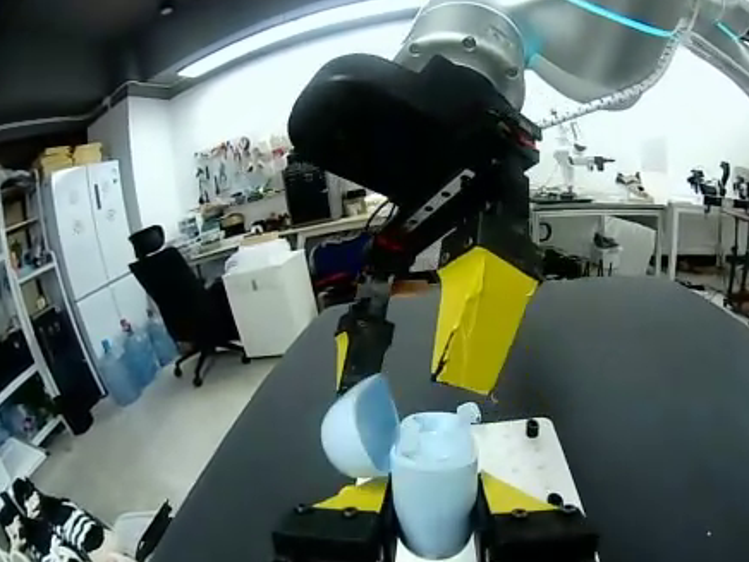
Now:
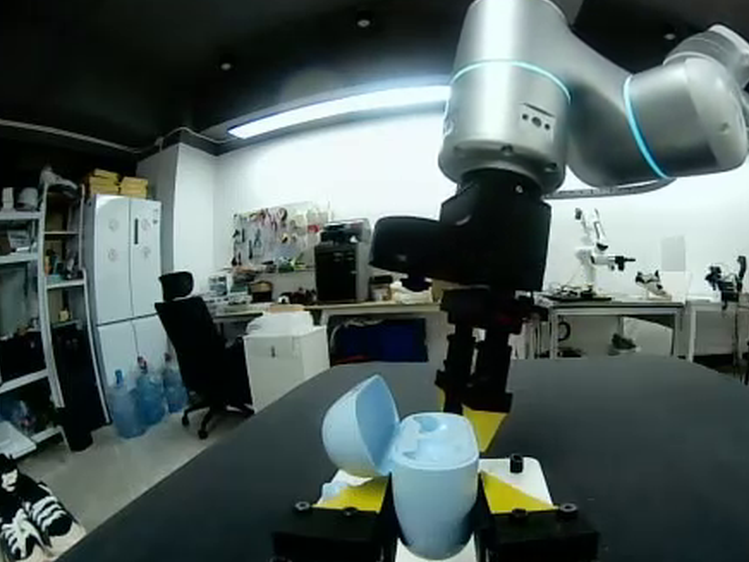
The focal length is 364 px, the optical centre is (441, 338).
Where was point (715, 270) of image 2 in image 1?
[697, 173]
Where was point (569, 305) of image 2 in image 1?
[549, 207]
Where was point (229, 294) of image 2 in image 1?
[201, 234]
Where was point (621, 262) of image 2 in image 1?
[600, 162]
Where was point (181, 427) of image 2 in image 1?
[174, 379]
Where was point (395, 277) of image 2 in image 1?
[368, 191]
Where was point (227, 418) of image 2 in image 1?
[219, 359]
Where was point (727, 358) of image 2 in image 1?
[710, 259]
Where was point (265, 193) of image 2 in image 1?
[224, 126]
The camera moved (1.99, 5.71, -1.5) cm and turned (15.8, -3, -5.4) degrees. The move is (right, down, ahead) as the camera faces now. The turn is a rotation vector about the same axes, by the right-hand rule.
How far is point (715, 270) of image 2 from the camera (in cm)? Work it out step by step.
Same point in image 1: (697, 173)
Lens distortion: too large to triangulate
Estimated depth ~ 227.5 cm
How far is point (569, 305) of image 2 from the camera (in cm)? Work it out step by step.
Same point in image 1: (549, 207)
Lens distortion: too large to triangulate
Estimated depth ~ 208.9 cm
